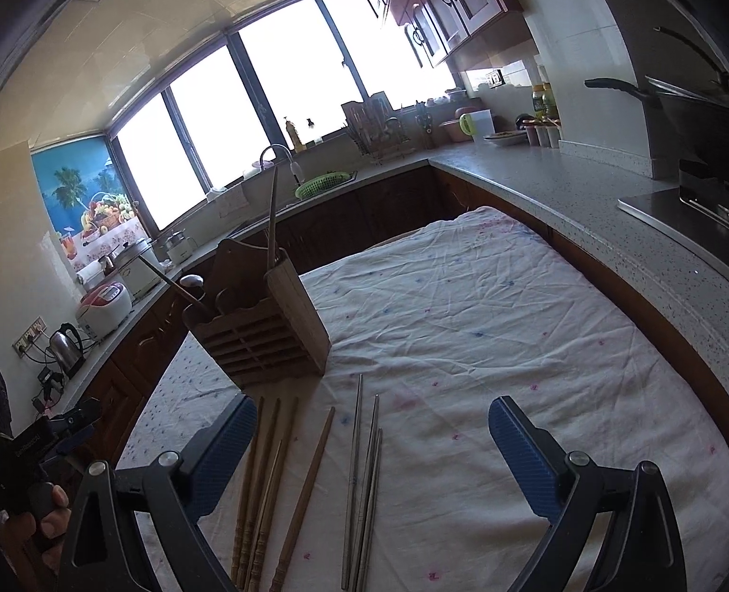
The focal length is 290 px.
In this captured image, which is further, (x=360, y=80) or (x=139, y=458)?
(x=360, y=80)

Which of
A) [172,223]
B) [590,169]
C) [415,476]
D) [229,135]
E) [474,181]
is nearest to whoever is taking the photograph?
[415,476]

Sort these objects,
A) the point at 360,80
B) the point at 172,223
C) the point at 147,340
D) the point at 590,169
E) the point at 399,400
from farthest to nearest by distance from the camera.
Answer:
the point at 172,223, the point at 360,80, the point at 147,340, the point at 590,169, the point at 399,400

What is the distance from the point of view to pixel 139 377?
95.1cm

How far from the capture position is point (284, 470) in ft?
0.787

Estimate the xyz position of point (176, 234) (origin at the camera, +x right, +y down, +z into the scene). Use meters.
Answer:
(-1.219, -0.417, 1.590)

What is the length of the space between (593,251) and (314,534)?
0.423 metres

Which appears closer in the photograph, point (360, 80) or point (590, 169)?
point (590, 169)

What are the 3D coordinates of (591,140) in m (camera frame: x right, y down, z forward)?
(0.566, -0.408, 0.493)

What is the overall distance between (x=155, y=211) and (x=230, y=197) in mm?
891

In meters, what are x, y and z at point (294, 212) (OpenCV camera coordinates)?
(-0.325, -0.390, 1.299)

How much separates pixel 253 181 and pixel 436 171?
1194mm

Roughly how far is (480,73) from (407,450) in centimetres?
189.9

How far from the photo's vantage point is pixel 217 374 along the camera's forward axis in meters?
0.430

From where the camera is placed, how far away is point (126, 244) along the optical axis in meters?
1.309

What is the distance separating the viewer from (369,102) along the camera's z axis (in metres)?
1.363

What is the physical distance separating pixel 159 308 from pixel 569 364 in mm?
1559

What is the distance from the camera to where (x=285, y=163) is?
1.644 meters

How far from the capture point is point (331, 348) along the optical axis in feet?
1.240

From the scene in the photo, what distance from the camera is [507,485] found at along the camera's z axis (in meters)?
0.157

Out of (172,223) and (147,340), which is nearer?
(147,340)

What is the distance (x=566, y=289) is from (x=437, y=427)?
0.746ft

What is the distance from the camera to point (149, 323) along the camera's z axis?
110.5cm
